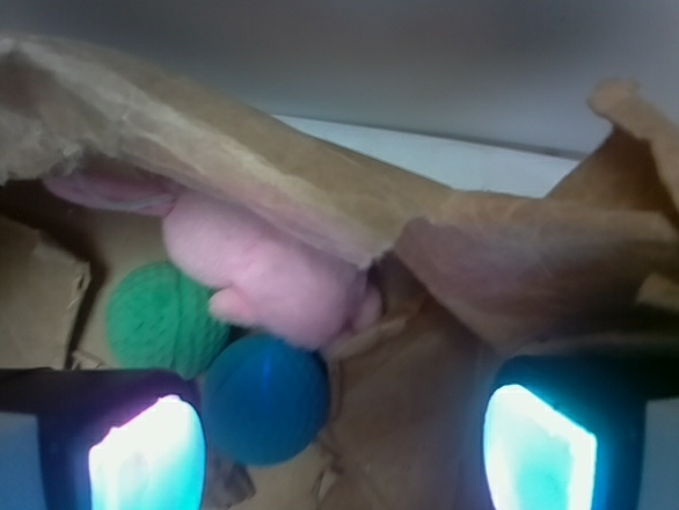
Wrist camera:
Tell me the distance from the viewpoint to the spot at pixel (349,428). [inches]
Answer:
5.3 in.
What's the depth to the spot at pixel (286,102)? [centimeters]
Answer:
14.6 cm.
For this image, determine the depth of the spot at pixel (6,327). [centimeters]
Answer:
14.1 cm.
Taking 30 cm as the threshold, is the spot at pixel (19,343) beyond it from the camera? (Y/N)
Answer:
N.
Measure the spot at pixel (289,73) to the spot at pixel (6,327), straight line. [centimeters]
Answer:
15.2 cm.
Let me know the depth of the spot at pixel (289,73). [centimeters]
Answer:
14.0 cm.
